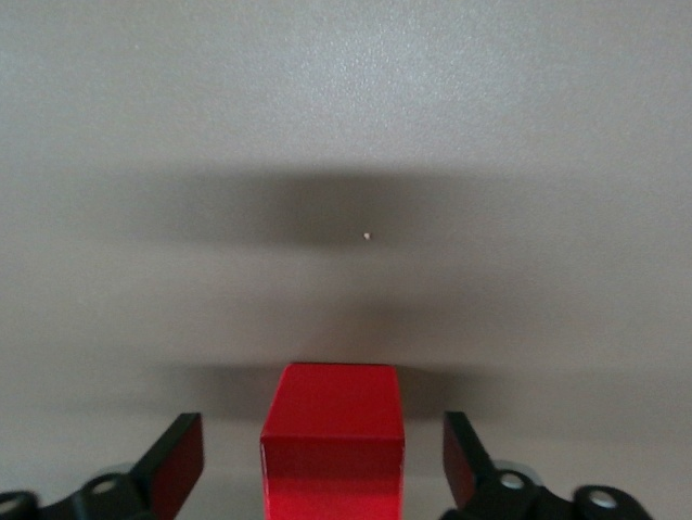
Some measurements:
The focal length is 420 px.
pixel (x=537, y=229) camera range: 16.4 centimeters.
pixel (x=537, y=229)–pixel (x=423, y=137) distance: 5.8 centimeters.
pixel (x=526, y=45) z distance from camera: 14.6 centimeters.
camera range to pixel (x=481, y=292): 17.2 centimeters.
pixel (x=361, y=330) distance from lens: 17.9 centimeters.
